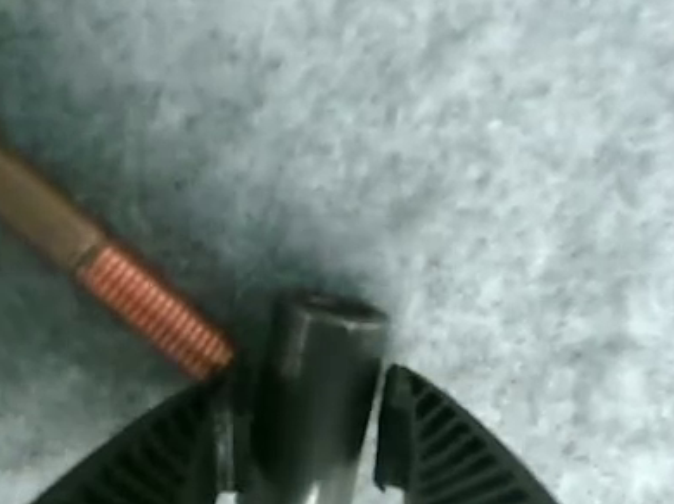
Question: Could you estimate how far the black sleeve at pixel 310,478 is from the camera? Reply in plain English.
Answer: I'd estimate 10.6 cm.

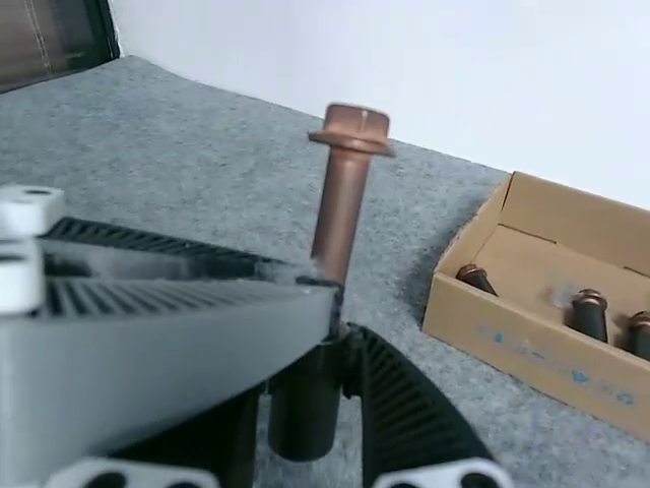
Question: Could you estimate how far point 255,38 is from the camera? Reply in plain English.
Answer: I'd estimate 55.1 cm.

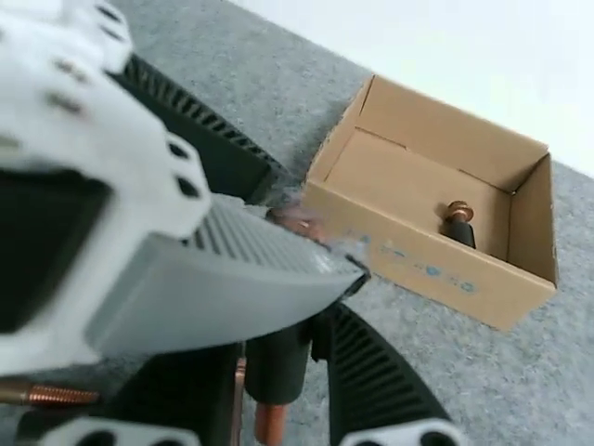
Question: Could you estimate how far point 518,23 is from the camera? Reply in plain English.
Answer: I'd estimate 36.5 cm.

